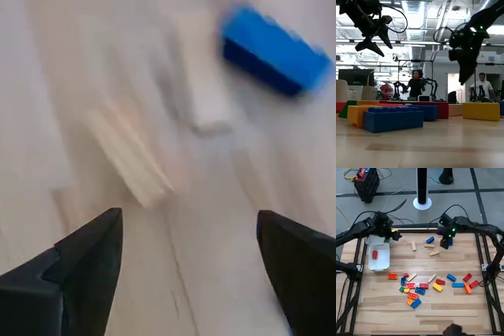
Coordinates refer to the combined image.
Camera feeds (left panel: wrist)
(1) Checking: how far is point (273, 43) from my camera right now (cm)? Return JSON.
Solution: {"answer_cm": 17.3}
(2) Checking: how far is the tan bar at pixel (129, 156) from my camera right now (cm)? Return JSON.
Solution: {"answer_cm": 21.3}
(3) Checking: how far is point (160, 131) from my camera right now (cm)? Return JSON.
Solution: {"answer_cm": 21.1}
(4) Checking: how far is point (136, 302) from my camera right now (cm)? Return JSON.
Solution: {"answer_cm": 21.3}
